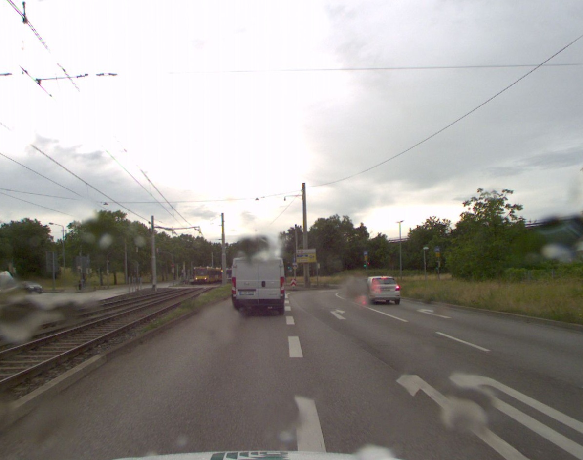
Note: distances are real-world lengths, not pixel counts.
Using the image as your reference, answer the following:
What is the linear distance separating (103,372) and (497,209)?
2329cm

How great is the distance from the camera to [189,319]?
16282 mm

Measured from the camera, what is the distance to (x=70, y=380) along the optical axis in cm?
628

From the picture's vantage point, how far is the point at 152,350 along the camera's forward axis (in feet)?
30.7

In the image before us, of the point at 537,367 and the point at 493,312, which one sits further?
the point at 493,312

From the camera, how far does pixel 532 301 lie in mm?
18113

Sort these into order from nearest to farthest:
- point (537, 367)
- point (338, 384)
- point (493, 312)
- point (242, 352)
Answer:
point (338, 384), point (537, 367), point (242, 352), point (493, 312)

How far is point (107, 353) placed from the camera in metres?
8.03

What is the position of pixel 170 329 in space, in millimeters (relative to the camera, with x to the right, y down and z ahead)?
(-3545, 2858, 13225)

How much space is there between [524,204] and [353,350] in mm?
20268

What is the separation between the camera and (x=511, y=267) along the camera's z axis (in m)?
36.8

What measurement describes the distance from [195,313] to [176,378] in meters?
12.2

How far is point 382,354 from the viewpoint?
894 centimetres

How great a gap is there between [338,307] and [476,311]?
19.7 feet

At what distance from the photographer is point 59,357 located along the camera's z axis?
858 cm

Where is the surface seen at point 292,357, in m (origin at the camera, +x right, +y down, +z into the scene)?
(-0.01, 2.33, 8.62)

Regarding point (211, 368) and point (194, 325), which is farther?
point (194, 325)

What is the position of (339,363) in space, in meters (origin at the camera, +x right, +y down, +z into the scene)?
(0.80, 2.31, 8.21)

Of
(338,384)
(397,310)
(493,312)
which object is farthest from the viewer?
(397,310)

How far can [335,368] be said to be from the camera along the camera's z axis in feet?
25.1

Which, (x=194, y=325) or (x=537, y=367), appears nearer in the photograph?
(x=537, y=367)

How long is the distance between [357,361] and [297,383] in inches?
84.6

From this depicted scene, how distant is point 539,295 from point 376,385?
1494 cm
